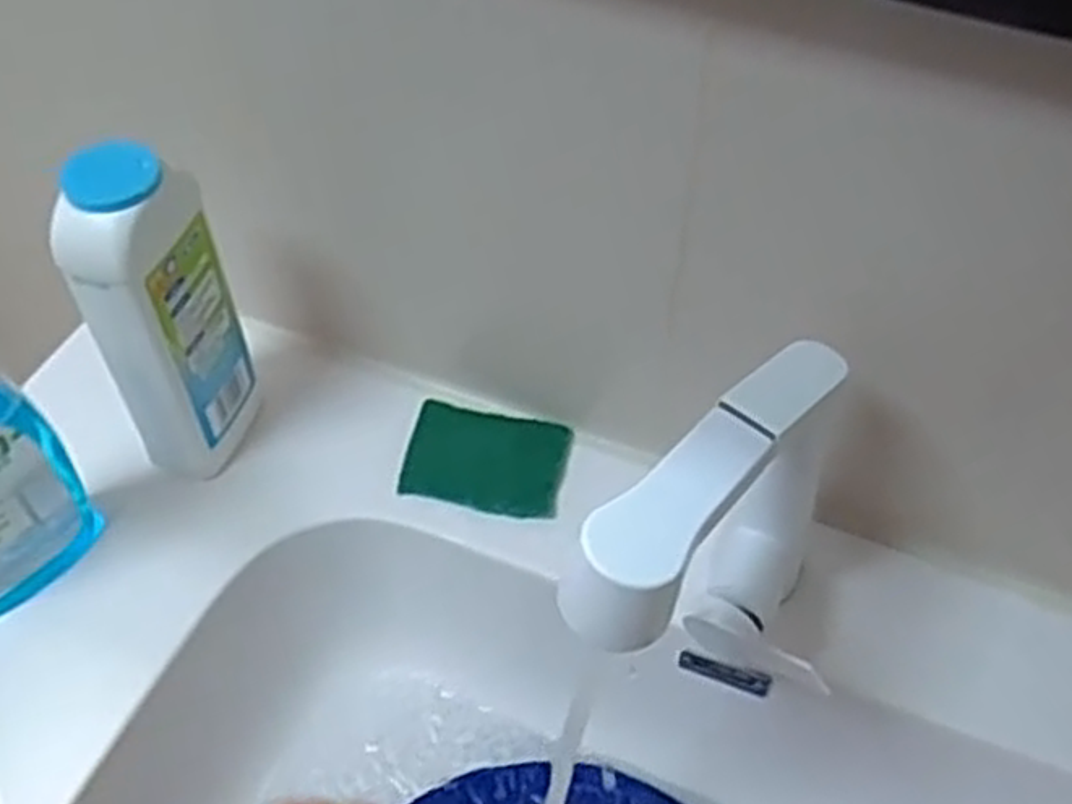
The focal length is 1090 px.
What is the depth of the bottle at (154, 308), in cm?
63.5
